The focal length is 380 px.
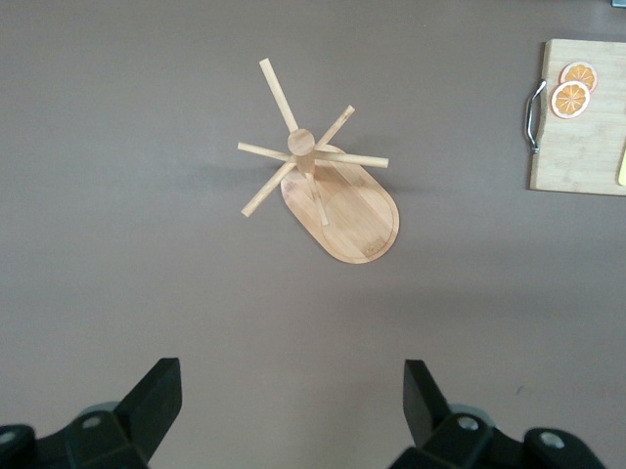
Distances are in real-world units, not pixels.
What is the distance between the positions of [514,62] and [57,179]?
77.6cm

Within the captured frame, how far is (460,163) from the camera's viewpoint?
0.627 metres

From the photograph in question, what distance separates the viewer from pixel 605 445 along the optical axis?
67.3cm

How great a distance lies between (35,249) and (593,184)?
3.063 ft

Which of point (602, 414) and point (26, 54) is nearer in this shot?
point (26, 54)

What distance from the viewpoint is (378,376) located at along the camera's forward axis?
0.660m

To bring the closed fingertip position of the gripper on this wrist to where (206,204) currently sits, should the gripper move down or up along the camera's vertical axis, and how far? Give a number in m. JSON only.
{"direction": "up", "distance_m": 0.119}

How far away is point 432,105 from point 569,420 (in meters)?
0.604

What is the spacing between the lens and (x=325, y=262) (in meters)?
0.640

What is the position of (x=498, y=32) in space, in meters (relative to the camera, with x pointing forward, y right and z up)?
(0.608, 0.295, 0.334)

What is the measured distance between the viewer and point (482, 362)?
25.91 inches

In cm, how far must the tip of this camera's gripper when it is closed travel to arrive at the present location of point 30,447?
9.1

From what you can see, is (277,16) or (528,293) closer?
(277,16)

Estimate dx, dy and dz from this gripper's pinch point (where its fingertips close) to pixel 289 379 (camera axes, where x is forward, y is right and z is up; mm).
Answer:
(495, -37, -184)

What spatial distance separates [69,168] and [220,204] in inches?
10.07

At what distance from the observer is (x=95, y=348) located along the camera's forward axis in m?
0.651

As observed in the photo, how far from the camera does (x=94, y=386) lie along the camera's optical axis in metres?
0.658

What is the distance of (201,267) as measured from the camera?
639mm

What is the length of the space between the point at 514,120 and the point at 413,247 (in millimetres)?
268

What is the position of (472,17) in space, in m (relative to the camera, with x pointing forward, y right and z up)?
(0.606, 0.253, 0.358)

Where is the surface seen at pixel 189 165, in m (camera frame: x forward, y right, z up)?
(0.624, -0.209, 0.121)

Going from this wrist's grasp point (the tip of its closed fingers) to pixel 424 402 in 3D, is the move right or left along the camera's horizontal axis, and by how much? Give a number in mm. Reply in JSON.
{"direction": "right", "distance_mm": 45}

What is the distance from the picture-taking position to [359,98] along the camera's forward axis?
61.6 centimetres

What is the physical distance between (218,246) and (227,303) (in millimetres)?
98
